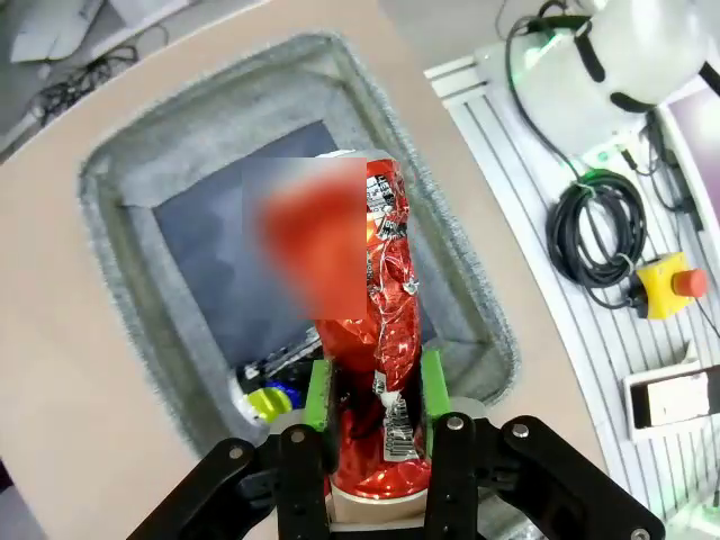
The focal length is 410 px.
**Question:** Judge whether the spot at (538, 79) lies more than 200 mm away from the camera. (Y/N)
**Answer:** Y

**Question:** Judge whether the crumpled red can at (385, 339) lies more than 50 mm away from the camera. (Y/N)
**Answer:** Y

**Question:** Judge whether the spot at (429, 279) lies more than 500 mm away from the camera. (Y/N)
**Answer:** N

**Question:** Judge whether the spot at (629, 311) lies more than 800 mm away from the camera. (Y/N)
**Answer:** N

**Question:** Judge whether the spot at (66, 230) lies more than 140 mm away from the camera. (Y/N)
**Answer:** Y

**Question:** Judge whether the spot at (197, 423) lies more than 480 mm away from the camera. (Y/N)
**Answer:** N

